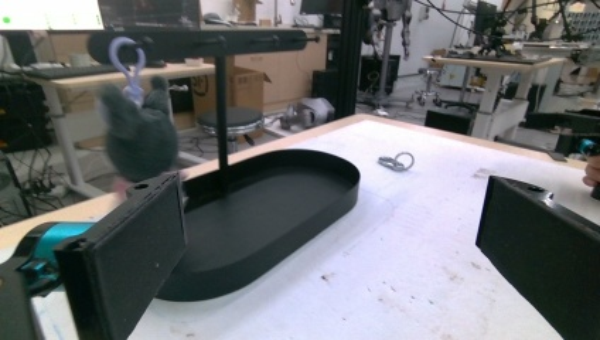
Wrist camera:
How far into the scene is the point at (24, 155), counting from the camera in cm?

203 centimeters

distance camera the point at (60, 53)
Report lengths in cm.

162 centimeters

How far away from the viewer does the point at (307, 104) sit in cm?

251 centimeters

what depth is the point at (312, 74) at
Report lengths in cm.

347 centimeters

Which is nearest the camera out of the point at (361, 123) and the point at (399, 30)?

the point at (361, 123)

